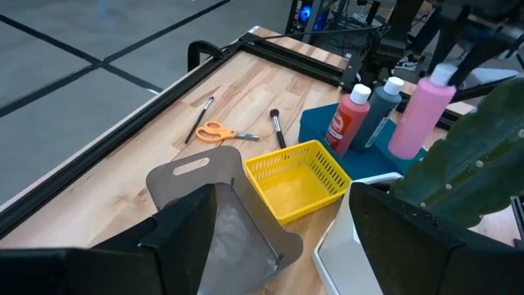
To move the white cap near (x=444, y=70) farther from the frame's centre, would a left or right pan of the camera help? Format: JSON
Answer:
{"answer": "left"}
Would pushing the grey white-capped bottle near (x=385, y=101) toward the gripper mean moving it rightward in the camera's view? Format: JSON
Answer:
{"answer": "no"}
Which way, right or left, should you tell someone standing in front of the camera and facing it to turn so the grey white-capped bottle near (x=385, y=101) is straight ahead? Format: JSON
Answer:
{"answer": "left"}
